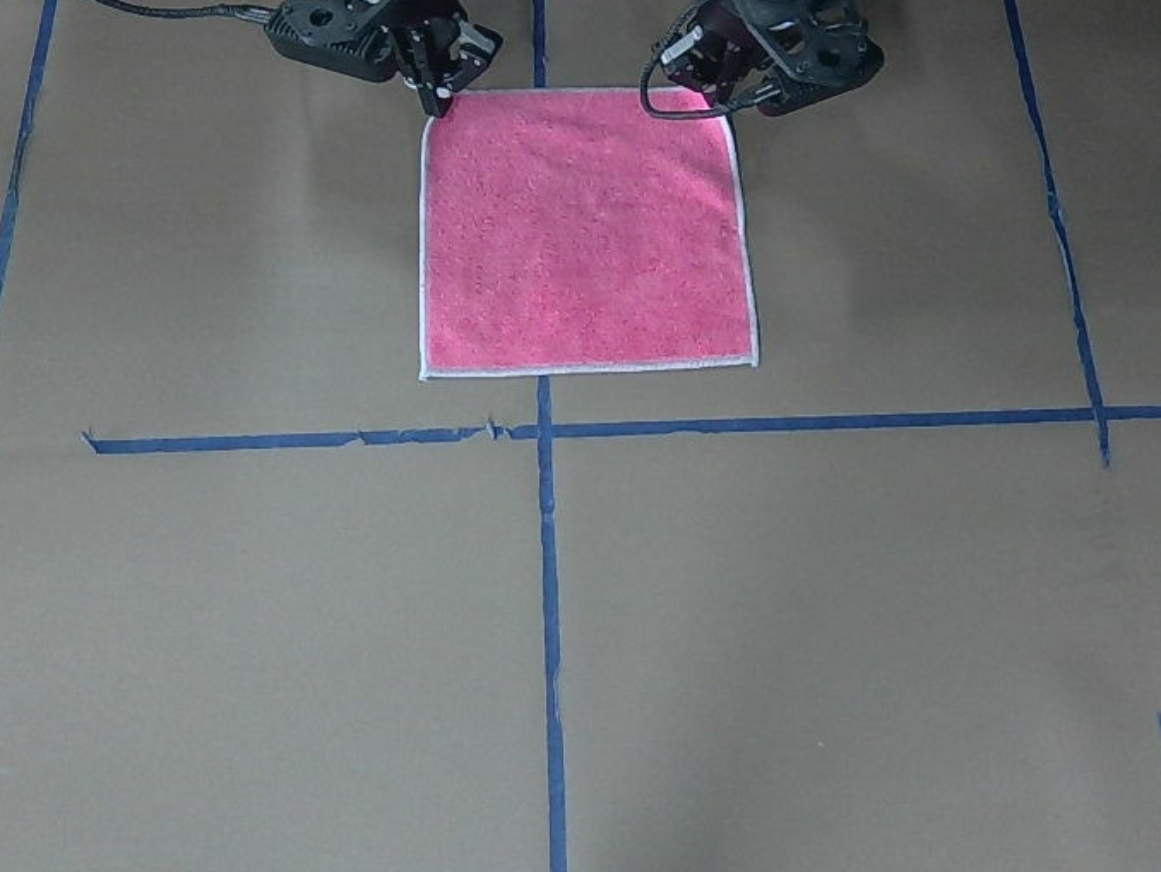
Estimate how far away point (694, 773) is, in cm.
74.8
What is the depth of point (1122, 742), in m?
0.76
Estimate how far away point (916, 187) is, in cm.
92.8
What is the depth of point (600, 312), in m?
0.88
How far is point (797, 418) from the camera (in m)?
0.85
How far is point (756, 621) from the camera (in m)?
0.79
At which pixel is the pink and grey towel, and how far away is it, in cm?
(562, 230), 89.6 cm
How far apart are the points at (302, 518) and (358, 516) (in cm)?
3.8
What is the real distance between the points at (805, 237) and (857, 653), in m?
0.31
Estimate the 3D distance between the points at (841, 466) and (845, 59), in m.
0.28
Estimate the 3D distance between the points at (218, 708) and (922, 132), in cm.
66.5
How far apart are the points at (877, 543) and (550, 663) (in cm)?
23.6
